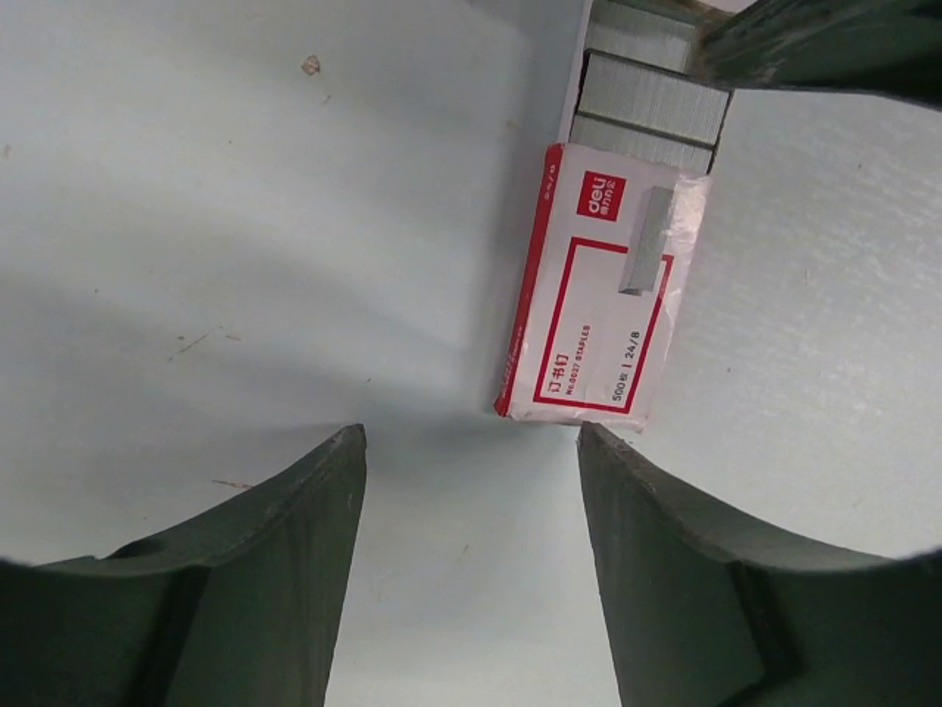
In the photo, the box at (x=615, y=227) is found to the right of the gripper.
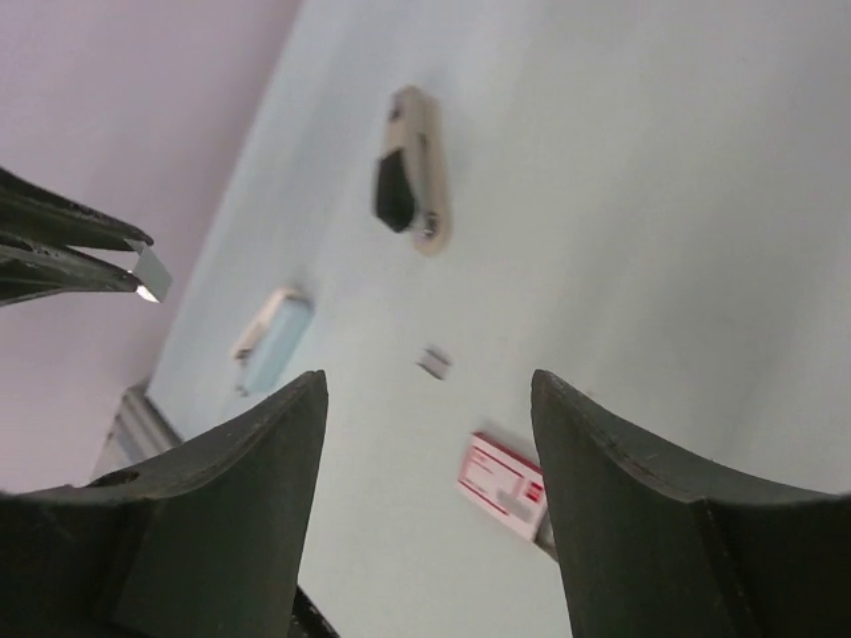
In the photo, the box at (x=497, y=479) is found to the right of the gripper.
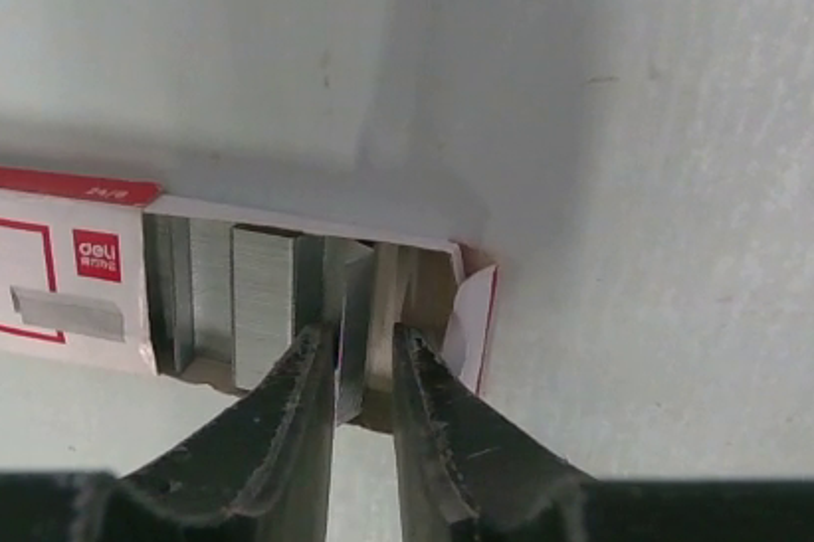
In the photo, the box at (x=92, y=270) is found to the left of the gripper.
